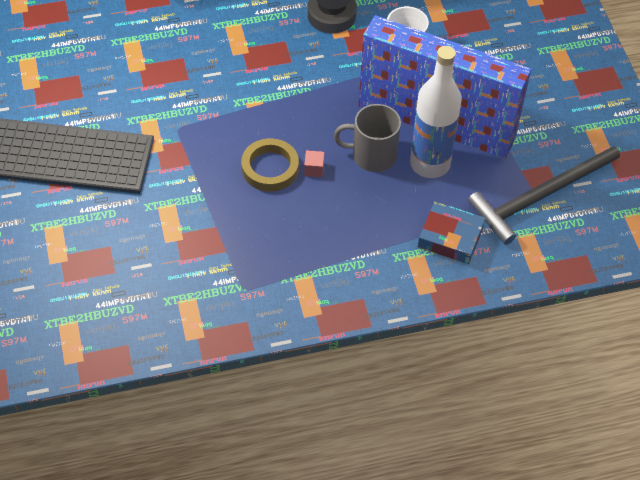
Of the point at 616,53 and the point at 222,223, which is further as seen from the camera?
the point at 616,53

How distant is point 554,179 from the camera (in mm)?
2405

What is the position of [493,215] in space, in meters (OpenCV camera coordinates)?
(0.311, -0.044, 2.355)

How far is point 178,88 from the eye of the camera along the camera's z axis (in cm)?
254.3

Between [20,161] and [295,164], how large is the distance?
506 millimetres

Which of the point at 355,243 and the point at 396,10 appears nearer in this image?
the point at 355,243

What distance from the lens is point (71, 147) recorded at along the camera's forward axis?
2.435m

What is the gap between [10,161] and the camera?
7.920 feet

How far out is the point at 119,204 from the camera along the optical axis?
238.5cm

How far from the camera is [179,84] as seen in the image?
2.549 metres

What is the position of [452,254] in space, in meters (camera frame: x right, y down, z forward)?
(0.234, 0.026, 2.320)

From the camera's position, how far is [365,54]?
239.9 centimetres

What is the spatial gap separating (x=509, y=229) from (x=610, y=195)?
0.727 ft

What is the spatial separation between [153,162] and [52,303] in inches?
13.54

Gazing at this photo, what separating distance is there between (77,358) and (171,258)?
0.249 meters

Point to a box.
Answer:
(451, 232)

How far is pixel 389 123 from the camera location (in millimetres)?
2432
